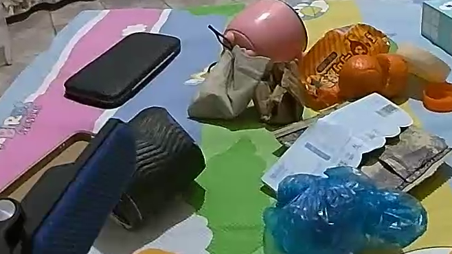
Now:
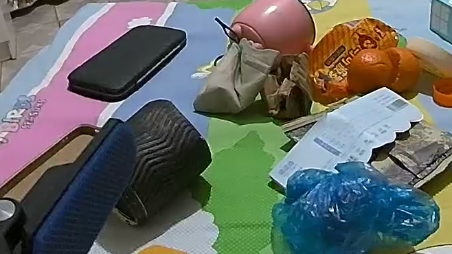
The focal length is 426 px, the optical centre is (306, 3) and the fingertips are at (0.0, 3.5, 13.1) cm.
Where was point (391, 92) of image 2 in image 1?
[382, 97]
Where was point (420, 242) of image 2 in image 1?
[409, 244]
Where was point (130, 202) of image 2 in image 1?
[125, 206]
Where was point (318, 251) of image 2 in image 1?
[308, 253]
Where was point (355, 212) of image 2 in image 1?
[343, 215]
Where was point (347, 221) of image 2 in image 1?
[335, 224]
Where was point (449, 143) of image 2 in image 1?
[438, 148]
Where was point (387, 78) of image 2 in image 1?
[377, 84]
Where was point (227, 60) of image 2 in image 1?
[220, 67]
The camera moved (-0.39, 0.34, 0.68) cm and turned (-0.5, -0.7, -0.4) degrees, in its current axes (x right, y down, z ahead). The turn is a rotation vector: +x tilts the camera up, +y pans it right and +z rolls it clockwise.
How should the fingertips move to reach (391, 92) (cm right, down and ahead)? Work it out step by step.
In image 1: (382, 97)
Lens distortion: small
Without the rotation = (382, 97) rotated by (0.5, 0.7, 0.4) degrees = (387, 94)
Parallax in x = 387 - 391 = -4 px, too small to triangulate
Estimated depth ≈ 36.9 cm
Right of the camera ≈ 7.7 cm
Down from the camera ≈ 7.9 cm
Offset = (right, down, depth) - fingertips = (7.7, 7.9, 36.9) - (0.0, 3.5, 13.1) = (7.7, 4.4, 23.8) cm
Is that point where the fingertips would close? no
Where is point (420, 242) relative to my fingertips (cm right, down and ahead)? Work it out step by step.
In image 1: (409, 244)
Lens distortion: too large to triangulate
Estimated depth ≈ 20.9 cm
Right of the camera ≈ 6.5 cm
Down from the camera ≈ 13.7 cm
Offset = (right, down, depth) - fingertips = (6.5, 13.7, 20.9) - (0.0, 3.5, 13.1) = (6.5, 10.2, 7.8) cm
Is that point where the fingertips would close? no
